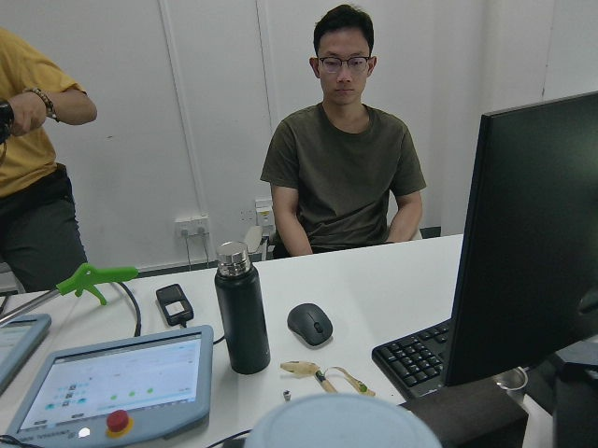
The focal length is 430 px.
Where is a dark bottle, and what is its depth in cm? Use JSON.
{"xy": [237, 279], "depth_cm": 66.3}
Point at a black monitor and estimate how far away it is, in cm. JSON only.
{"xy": [526, 293], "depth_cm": 46.3}
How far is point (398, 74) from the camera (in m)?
2.136
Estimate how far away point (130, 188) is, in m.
2.189
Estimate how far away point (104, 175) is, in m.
2.147
